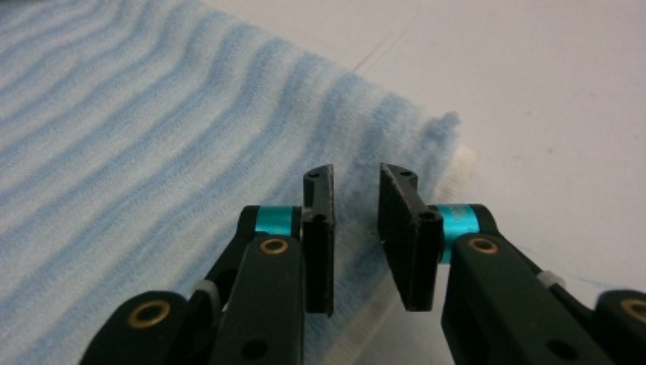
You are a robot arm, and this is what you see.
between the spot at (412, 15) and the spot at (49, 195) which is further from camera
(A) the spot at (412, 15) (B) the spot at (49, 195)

(A) the spot at (412, 15)

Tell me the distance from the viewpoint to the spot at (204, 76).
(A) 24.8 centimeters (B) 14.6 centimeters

(B) 14.6 centimeters

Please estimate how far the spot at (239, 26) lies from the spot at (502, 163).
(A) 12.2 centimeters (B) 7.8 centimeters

(A) 12.2 centimeters

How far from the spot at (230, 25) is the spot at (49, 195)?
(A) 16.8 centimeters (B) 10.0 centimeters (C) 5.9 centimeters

(B) 10.0 centimeters

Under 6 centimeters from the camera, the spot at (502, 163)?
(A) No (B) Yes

(A) No

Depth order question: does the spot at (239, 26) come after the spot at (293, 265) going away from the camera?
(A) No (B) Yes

(B) Yes

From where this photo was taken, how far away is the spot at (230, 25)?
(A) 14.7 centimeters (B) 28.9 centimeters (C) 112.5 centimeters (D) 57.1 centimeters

(A) 14.7 centimeters

